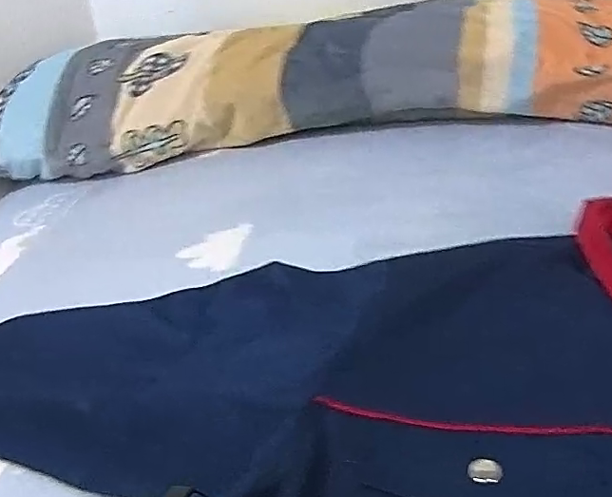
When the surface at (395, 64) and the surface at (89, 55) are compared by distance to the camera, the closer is the surface at (395, 64).
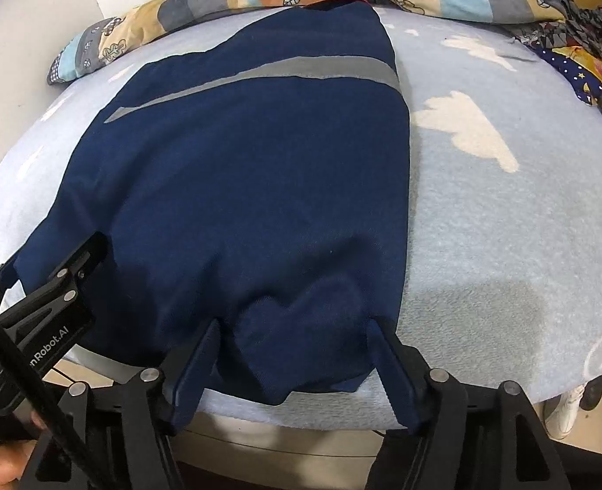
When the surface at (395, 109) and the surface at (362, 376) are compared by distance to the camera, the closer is the surface at (362, 376).
